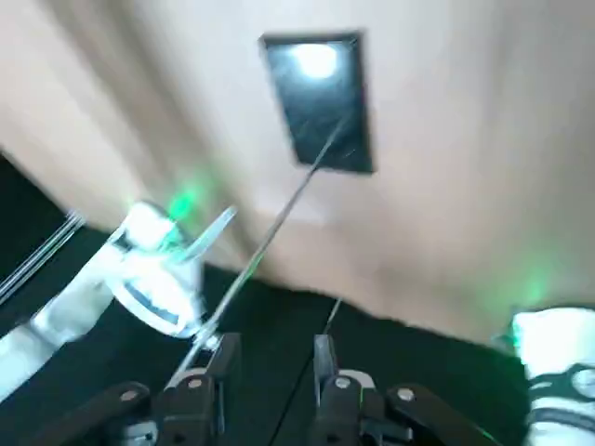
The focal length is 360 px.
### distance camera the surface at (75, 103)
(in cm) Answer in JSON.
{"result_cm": 78}

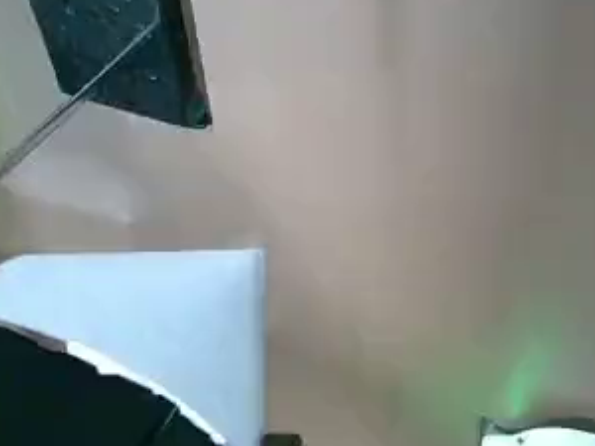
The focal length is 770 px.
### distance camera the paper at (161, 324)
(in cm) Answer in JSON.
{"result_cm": 15}

